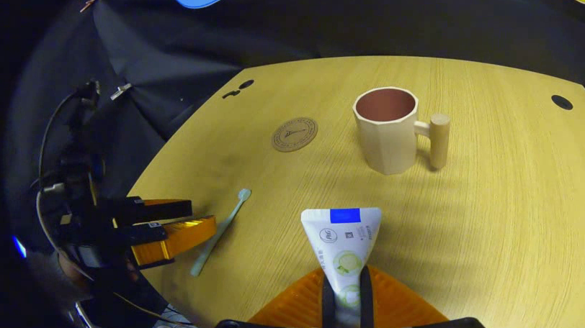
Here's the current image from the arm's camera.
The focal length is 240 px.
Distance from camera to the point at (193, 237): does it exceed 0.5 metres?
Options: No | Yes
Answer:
No
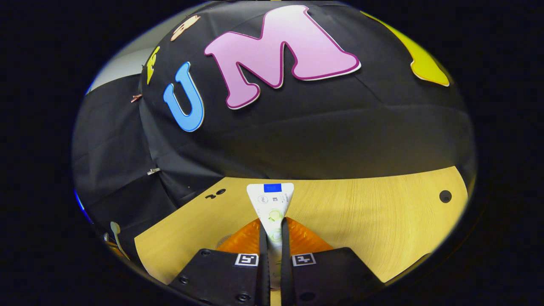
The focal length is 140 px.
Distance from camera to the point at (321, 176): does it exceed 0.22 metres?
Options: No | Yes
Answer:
Yes
